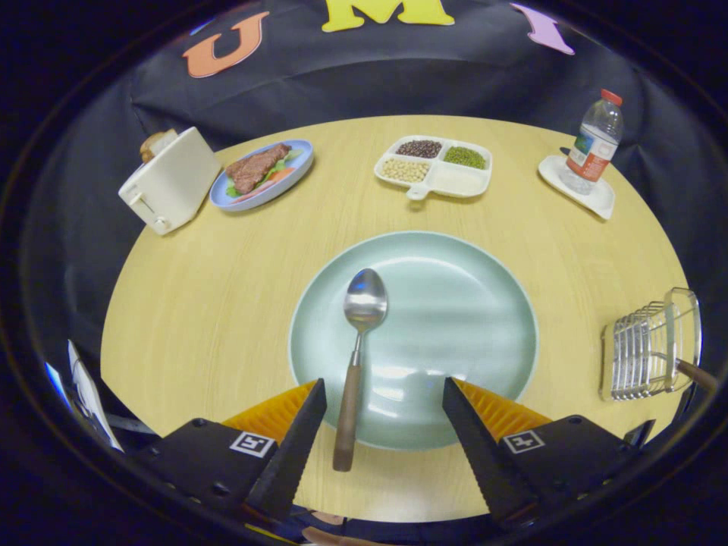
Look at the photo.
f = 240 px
**Question:** how far away is pixel [290, 359] from the camera in this shot
(Unit: centimeters)
**Answer:** 18.1 cm

**Question:** How far into the scene is pixel [560, 302], counting from the camera in centimeters?
**Answer:** 18.2 cm

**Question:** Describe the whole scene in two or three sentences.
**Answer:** A light wooden table is set with a large plate and a wooden-handled spoon in the middle, with the two jaws of a gripper reaching in from the bottom. Around it are a toaster, a dish of meat and vegetables, a divided tray of beans and grains, a bottle and a metal wire rack. Behind the table hangs a dark cloth with colourful letters on it.

**Question:** Determine whether the spot at pixel [358, 352] is positioned at a distance of less than 8.3 cm from the camera. Return a boolean.
**Answer:** false

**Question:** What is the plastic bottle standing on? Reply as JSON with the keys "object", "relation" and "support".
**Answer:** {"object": "plastic bottle", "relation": "on", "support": "white dish"}

**Question:** Compared with the pale green plate at pixel [459, 303], is pixel [254, 302] farther from the camera? Return a boolean.
**Answer:** true

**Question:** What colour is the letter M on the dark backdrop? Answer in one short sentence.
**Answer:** The letter M is yellow.

